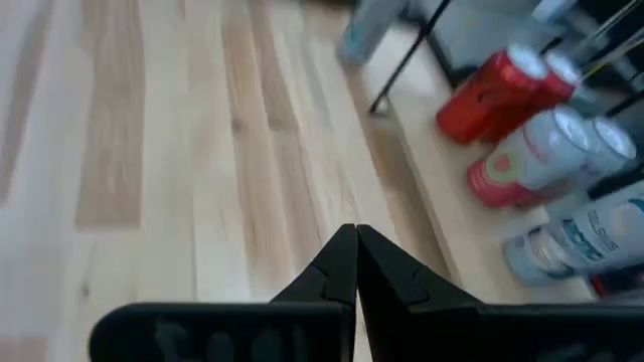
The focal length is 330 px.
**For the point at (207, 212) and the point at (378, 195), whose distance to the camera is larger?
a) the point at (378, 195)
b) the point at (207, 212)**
a

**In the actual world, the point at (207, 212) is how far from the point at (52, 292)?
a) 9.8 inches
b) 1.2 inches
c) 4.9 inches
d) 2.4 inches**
c

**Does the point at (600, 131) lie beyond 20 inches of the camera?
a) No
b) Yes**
a

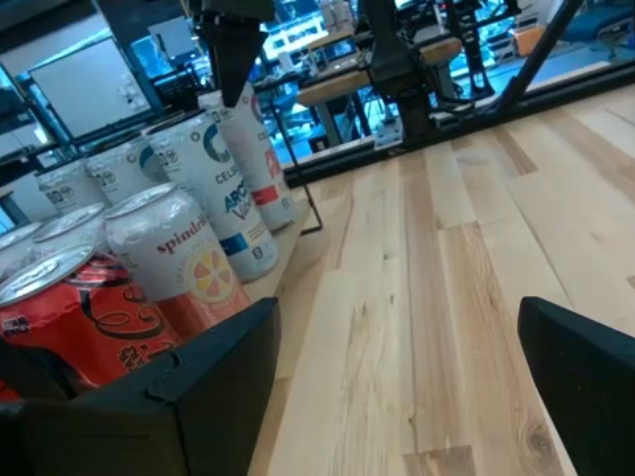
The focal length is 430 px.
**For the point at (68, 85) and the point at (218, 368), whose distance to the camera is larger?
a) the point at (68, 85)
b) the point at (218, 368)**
a

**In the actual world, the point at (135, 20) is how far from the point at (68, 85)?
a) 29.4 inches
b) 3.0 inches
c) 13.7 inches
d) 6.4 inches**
a

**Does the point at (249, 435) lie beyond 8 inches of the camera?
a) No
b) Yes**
a

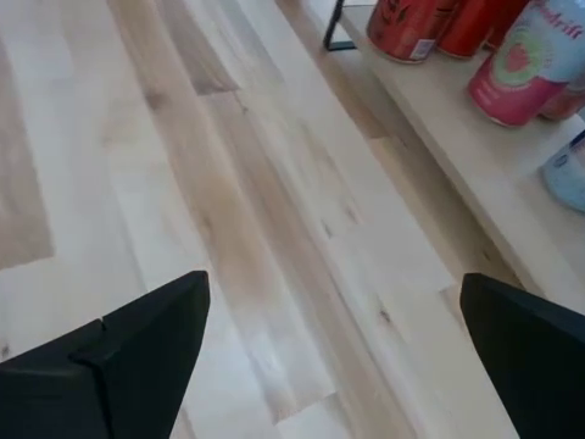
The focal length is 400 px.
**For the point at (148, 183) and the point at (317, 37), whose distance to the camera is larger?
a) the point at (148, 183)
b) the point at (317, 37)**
b

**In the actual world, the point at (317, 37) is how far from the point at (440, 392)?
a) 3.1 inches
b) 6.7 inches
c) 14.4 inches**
c

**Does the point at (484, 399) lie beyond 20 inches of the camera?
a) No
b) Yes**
a

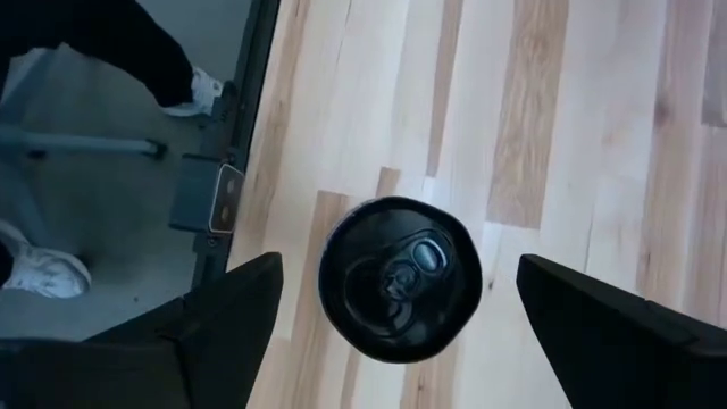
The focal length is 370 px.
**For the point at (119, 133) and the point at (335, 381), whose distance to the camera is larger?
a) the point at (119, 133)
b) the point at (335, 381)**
a

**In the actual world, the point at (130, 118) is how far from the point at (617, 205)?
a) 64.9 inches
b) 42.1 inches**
b

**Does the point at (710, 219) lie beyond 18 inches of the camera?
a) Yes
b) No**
b

